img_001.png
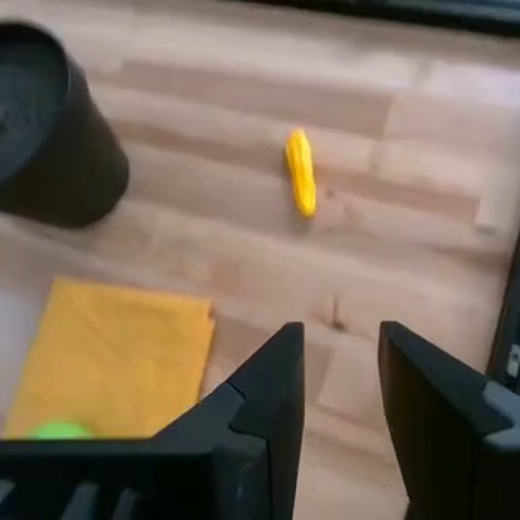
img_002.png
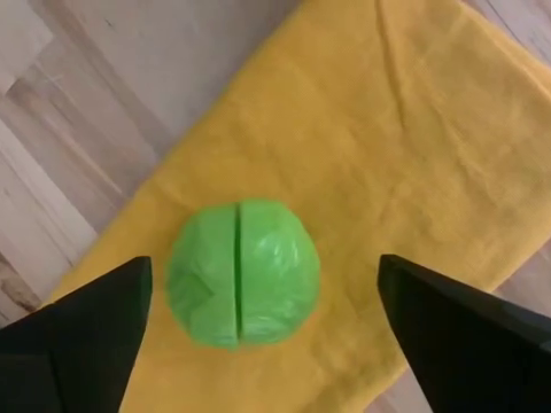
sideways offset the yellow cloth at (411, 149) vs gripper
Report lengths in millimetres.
50 millimetres to the right.

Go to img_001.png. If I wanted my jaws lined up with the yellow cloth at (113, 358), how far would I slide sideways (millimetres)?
135 millimetres to the left.

